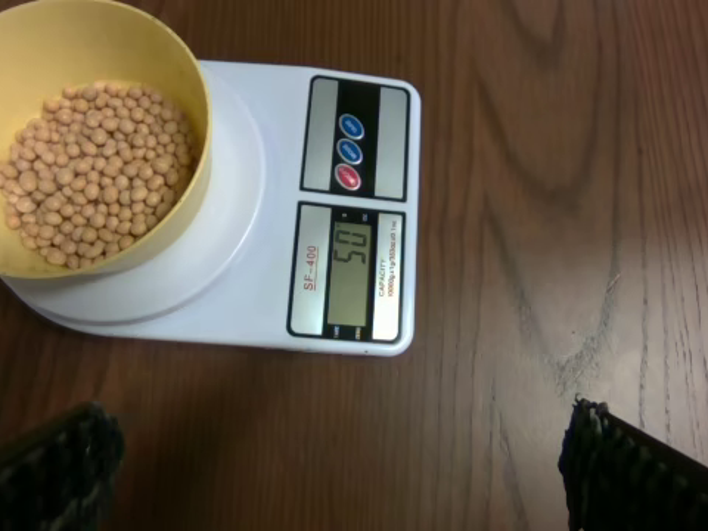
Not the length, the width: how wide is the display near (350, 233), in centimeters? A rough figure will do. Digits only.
2
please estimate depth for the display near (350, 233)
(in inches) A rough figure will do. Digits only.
10
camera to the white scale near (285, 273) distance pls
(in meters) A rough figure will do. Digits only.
0.23
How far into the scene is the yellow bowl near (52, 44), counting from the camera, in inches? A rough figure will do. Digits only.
8
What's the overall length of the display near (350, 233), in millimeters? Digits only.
51
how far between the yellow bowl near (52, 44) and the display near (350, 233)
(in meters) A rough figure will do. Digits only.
0.16
